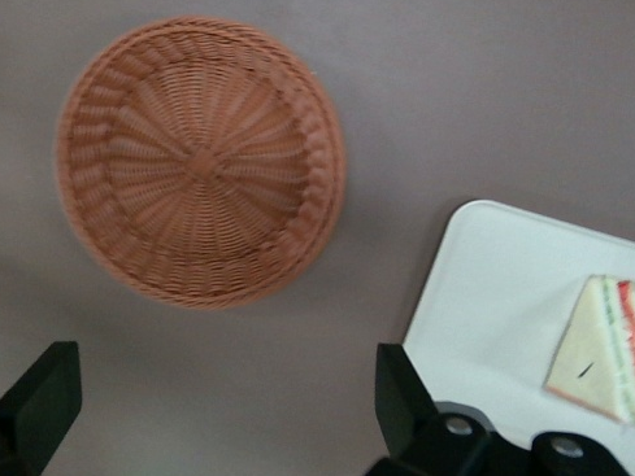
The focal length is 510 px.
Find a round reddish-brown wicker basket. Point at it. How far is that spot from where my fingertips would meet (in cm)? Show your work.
Where the fingertips would meet: at (232, 348), depth ≈ 16.3 cm
Round reddish-brown wicker basket: at (201, 147), depth ≈ 53.3 cm
Ahead = object depth − fingertip depth = 53.3 − 16.3 = 37.0 cm
Right of the fingertips ≈ -6.0 cm
Down from the fingertips ≈ -9.5 cm
Distance = √(ahead² + right² + down²) = √(37.0² + (-6.0)² + (-9.5)²) = 38.7 cm
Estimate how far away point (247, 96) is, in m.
0.52
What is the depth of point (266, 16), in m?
0.52
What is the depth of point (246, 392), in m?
0.60
